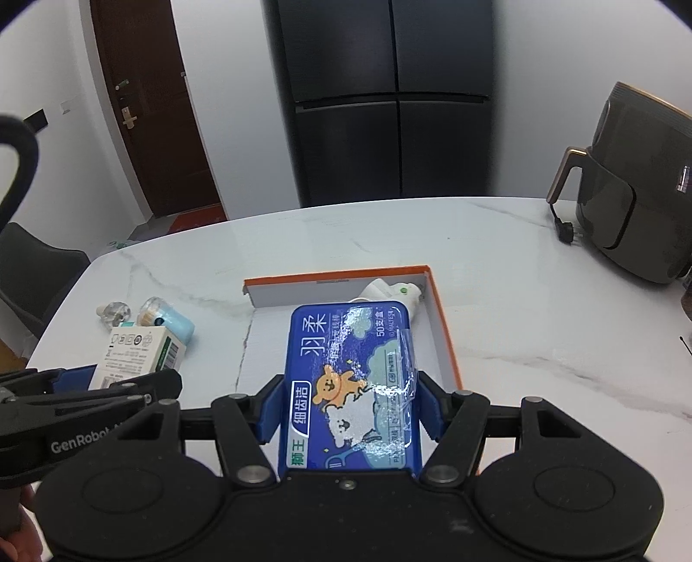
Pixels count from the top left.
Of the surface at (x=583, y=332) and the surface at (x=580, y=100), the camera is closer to the surface at (x=583, y=332).
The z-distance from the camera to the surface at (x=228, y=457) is 0.061 m.
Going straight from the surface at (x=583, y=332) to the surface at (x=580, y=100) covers 0.737 m.
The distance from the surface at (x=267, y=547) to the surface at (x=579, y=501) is 0.055 m.
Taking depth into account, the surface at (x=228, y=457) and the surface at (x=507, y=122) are 1.364 m apart.
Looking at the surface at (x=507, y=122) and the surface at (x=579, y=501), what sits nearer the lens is the surface at (x=579, y=501).
